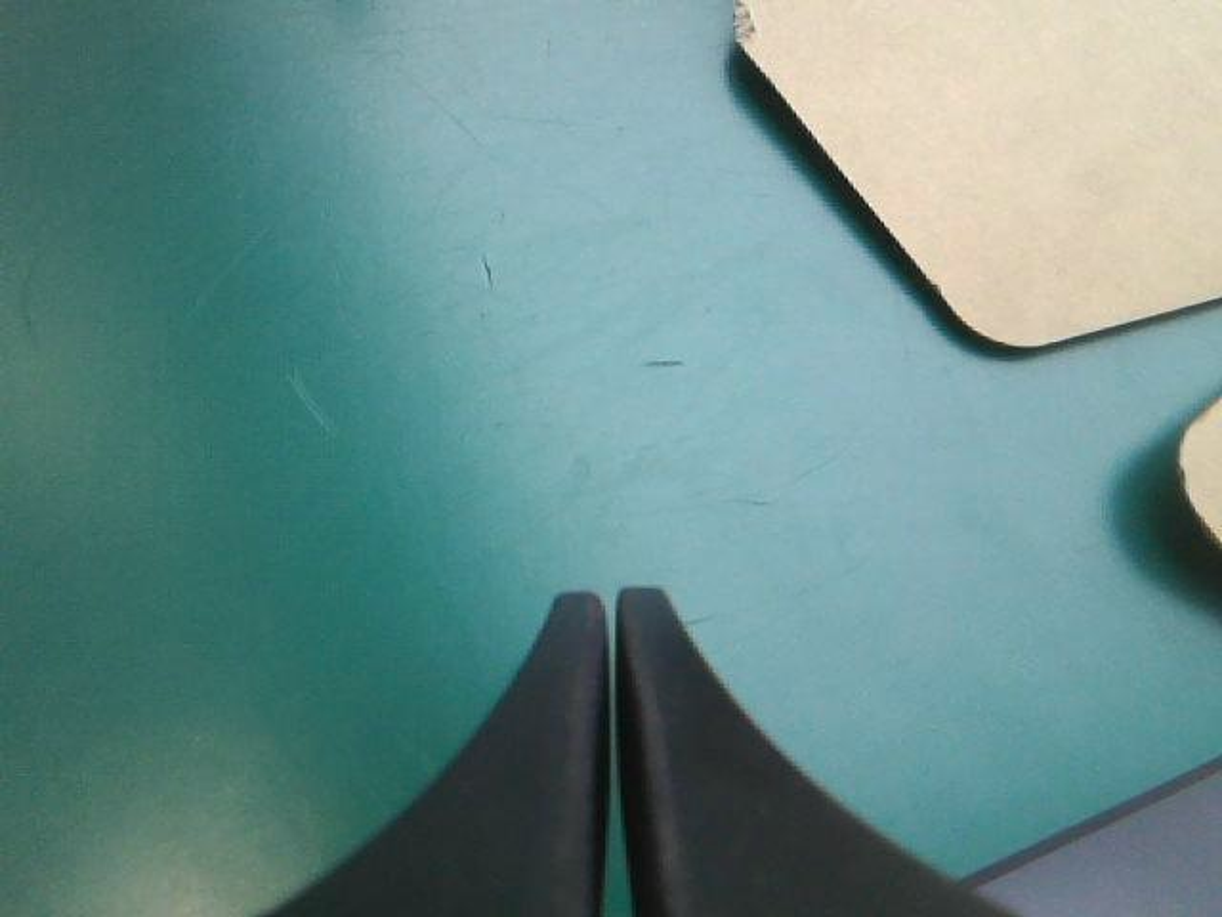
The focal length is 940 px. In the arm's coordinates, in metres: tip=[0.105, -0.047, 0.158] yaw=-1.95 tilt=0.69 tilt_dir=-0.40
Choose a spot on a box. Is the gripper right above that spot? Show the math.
Box: pixel (993, 155)
Going straight down, the gripper lands at: (607, 692)
Offset right in the image ≈ 0.107 m
Offset up in the image ≈ 0.134 m
Image right, in the arm's axes = (cos(yaw), sin(yaw)) = (cos(-1.95), sin(-1.95)) = (-0.370, -0.929)
Image up, in the arm's axes = (-sin(yaw), cos(yaw)) = (0.929, -0.370)
Move = offset right · image right + offset up · image up = 0.107 · (-0.370, -0.929) + 0.134 · (0.929, -0.370) = (0.085, -0.149) m
Goal = tip + move = (0.105, -0.047) + (0.085, -0.149) = (0.190, -0.196) m
Distance to move = √(0.085² + (-0.149)²) = 0.172 m
Lined up (within 0.02 m)? 0.172 ≥ 0.02, so no
